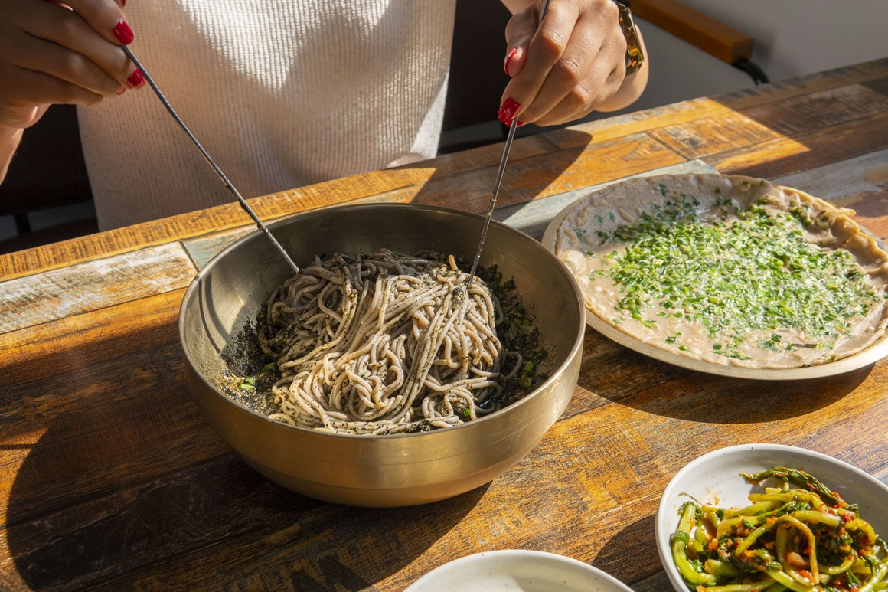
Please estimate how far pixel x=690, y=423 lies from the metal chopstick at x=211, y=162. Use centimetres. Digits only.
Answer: 30.3
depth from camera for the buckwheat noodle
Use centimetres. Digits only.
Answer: 53.4
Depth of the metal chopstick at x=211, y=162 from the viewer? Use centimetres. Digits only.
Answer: 52.7
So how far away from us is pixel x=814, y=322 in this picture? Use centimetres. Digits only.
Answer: 62.3
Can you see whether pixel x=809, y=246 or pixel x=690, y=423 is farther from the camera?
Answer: pixel x=809, y=246
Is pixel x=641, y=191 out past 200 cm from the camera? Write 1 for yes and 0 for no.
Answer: 0
